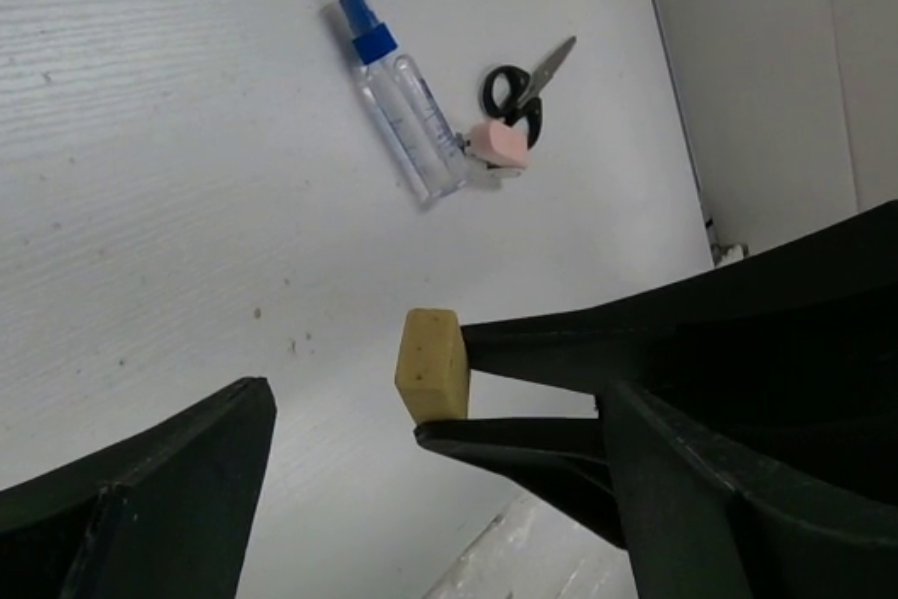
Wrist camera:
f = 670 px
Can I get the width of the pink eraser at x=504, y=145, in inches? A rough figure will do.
1
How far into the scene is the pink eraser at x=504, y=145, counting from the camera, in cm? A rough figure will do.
44
